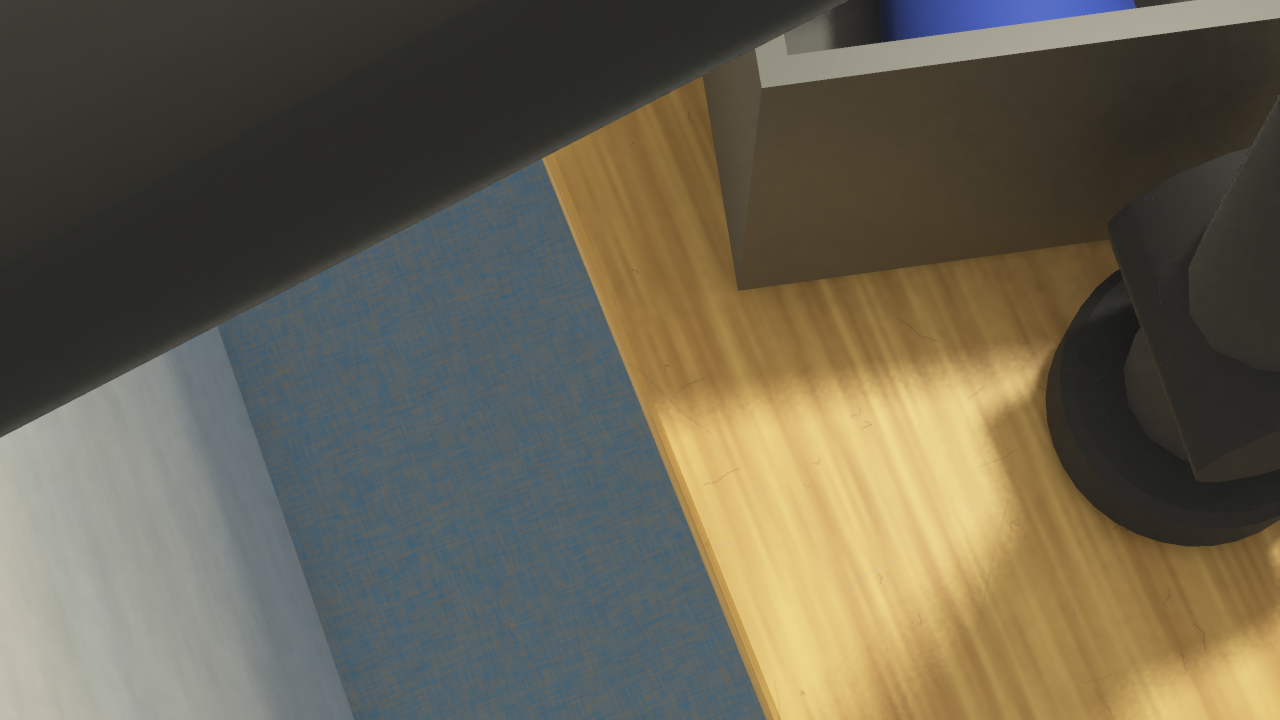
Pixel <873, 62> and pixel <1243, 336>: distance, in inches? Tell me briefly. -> About 4.8 inches apart.
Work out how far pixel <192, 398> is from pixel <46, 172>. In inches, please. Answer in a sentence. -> My estimate is 41.8 inches.
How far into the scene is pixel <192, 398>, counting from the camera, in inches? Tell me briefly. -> 52.2 inches, roughly.
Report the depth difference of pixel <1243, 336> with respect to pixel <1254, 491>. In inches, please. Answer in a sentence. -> My estimate is -4.2 inches.
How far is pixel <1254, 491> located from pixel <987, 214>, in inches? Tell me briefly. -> About 4.7 inches apart.
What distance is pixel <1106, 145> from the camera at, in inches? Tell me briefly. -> Around 26.3 inches.
